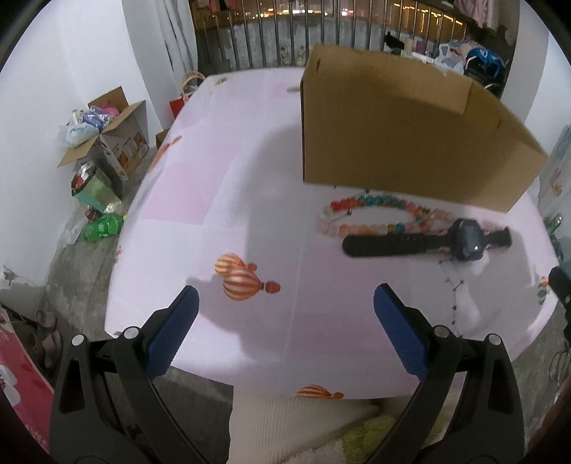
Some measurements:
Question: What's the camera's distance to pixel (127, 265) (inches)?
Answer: 7.5 inches

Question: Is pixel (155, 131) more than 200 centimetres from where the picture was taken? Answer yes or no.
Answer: No

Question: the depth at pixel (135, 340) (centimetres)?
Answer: 5.6 centimetres

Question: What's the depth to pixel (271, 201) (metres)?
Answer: 0.227 metres

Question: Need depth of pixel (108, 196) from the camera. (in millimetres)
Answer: 868 millimetres

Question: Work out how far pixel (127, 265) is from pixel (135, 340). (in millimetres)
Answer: 180 millimetres

